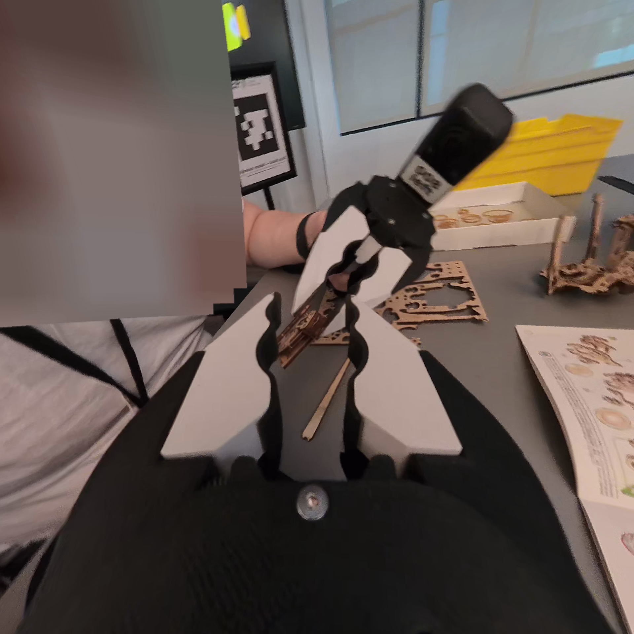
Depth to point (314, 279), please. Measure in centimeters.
It's about 17.7 centimeters away.
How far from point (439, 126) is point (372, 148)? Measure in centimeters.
I'd say 281.9 centimeters.
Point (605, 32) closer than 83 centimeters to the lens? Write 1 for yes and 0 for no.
0
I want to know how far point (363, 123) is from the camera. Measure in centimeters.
Point (363, 123) sits about 249.9 centimeters away.
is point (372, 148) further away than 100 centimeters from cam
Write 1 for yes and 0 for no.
1
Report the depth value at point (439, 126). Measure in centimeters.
17.7 centimeters, roughly.
